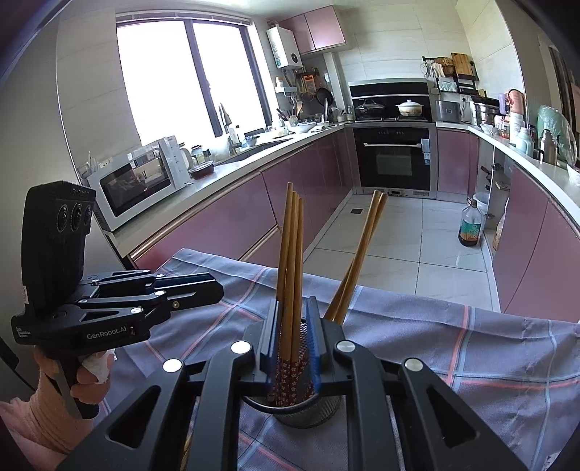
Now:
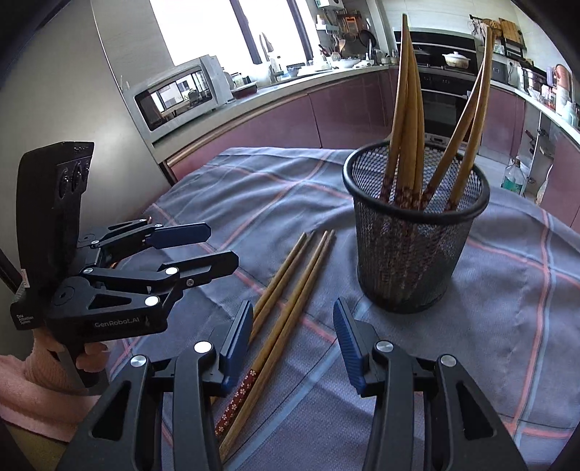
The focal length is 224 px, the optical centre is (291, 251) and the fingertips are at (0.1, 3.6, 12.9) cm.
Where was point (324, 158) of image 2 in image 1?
[255, 279]
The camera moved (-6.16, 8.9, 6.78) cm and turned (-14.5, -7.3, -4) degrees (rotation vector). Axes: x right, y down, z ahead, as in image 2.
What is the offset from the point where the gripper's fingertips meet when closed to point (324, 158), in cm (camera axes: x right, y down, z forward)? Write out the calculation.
Match in image 1: (255, 279)
Lens distortion: too large to triangulate
Depth ≈ 31.6 cm
Right of the camera ≈ 5.1 cm
Down from the camera ≈ -14.1 cm
Offset = (right, down, depth) − fingertips = (5.1, -14.1, 31.6) − (0.1, 3.6, 12.9) = (5.0, -17.7, 18.7) cm
Would closing now pinch that exact spot? no
